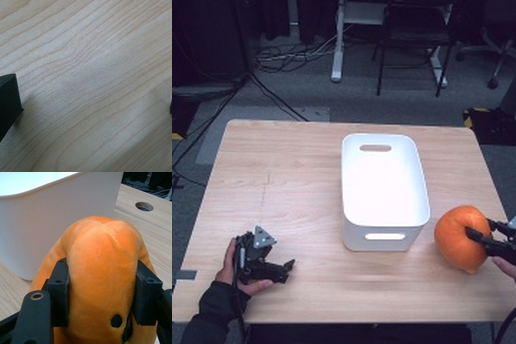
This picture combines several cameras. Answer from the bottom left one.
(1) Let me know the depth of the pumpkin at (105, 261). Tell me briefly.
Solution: The pumpkin at (105, 261) sits about 7.6 cm away.
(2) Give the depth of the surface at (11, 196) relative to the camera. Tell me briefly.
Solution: About 13.0 cm from the camera.
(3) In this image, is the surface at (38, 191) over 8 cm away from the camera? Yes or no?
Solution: Yes.
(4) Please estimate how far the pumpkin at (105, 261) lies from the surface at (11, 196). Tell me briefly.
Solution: approx 10.5 cm
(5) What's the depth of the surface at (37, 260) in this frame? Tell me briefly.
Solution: About 20.8 cm from the camera.
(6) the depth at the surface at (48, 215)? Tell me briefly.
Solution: 17.1 cm or so.
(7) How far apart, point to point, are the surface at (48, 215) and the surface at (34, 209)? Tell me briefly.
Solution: The distance is about 2.1 cm.
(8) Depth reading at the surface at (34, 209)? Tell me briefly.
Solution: It's roughly 15.3 cm from the lens.
